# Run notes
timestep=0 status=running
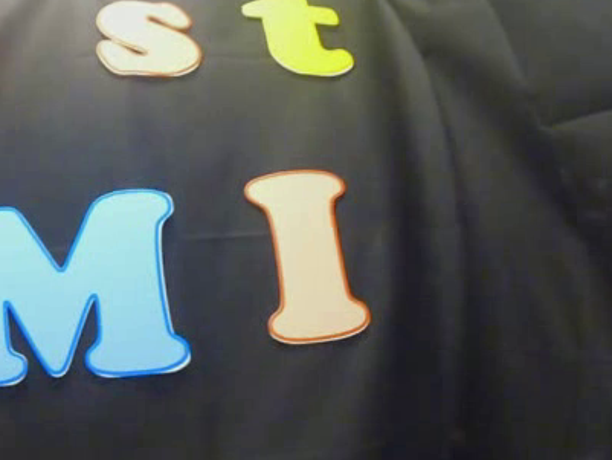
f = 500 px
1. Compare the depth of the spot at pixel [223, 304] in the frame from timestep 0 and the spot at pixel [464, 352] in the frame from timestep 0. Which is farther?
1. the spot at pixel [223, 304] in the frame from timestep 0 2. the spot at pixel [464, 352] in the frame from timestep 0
2. the spot at pixel [464, 352] in the frame from timestep 0
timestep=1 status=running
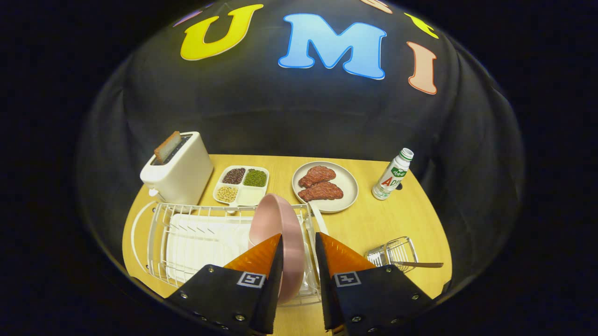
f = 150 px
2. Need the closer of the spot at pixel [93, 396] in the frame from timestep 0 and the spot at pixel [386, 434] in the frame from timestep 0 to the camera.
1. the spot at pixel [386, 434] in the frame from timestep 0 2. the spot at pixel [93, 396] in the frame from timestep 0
2. the spot at pixel [93, 396] in the frame from timestep 0
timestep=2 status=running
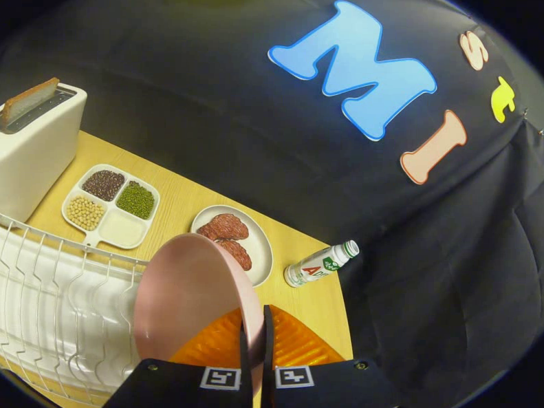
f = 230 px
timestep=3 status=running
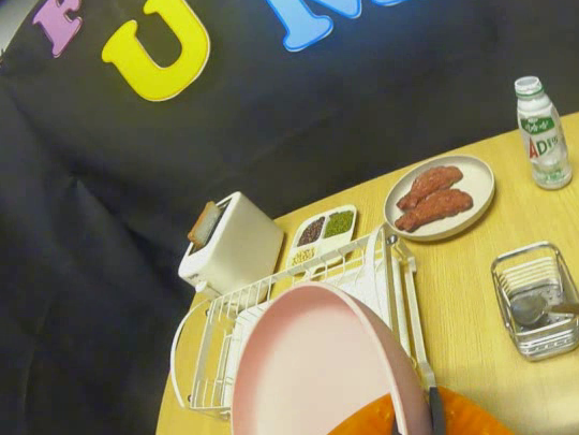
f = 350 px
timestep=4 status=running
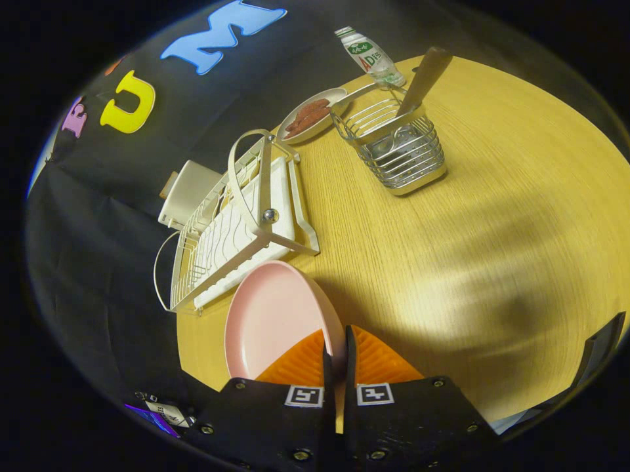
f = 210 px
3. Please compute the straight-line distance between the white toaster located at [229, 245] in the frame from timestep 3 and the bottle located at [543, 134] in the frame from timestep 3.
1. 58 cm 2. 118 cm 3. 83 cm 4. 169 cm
1. 58 cm
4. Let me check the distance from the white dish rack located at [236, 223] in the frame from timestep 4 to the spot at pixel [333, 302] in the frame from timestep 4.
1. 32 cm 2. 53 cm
1. 32 cm
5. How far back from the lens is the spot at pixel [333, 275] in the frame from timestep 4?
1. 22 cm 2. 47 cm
1. 22 cm
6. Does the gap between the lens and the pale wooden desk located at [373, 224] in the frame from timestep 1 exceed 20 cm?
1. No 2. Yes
2. Yes
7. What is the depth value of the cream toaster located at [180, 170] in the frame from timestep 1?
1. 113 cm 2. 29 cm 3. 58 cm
2. 29 cm
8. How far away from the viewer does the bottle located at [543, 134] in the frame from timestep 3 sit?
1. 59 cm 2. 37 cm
2. 37 cm
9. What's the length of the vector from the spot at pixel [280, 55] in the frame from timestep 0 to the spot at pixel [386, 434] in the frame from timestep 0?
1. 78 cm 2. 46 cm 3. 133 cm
1. 78 cm
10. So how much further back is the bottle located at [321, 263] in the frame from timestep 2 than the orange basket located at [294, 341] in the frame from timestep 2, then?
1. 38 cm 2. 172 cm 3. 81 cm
1. 38 cm
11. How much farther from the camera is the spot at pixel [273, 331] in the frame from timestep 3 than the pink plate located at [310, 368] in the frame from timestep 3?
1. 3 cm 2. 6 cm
1. 3 cm
